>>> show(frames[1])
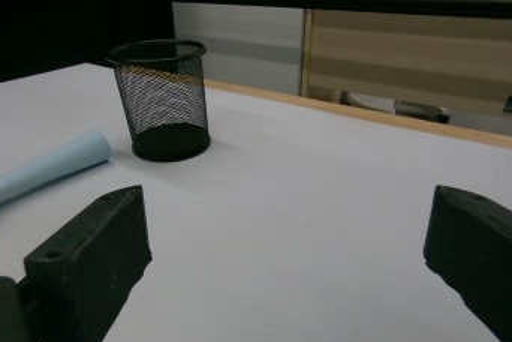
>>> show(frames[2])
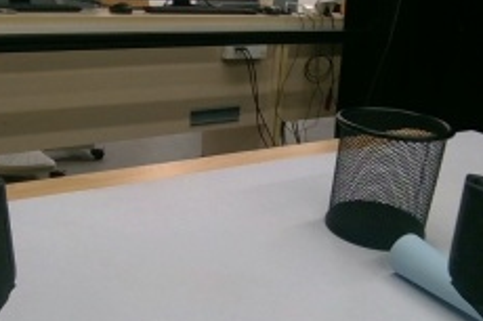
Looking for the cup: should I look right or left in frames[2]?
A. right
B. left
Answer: A
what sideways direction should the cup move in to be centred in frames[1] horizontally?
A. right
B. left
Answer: A
